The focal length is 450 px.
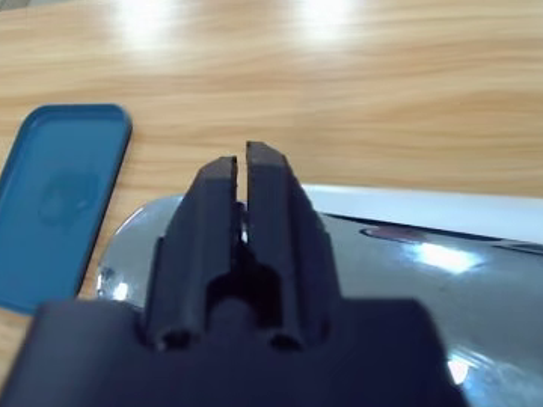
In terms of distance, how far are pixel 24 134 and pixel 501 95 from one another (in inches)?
19.55

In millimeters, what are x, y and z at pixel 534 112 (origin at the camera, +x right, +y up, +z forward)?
(187, 65, 335)

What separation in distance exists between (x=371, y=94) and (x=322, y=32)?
87mm

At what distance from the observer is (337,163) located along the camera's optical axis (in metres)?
0.372

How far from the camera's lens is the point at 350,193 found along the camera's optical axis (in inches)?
5.65

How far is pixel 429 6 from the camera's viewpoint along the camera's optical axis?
39.2 cm

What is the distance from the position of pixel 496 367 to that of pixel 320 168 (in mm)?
282

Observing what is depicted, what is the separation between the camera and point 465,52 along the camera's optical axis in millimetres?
367

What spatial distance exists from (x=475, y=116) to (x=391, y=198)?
0.813ft

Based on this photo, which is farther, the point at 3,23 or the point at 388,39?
the point at 3,23

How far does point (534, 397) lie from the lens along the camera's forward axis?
0.098 metres

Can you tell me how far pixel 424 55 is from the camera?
0.379 metres

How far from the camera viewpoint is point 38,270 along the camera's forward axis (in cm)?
44.2

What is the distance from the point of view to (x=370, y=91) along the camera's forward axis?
385 mm

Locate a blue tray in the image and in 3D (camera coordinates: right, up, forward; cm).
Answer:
[46,205], at (-24.5, -0.3, 46.7)

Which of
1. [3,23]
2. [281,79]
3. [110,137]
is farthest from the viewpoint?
[3,23]

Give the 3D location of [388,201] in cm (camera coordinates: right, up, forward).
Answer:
(3.4, 0.1, 13.6)

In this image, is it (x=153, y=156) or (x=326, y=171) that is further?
(x=153, y=156)
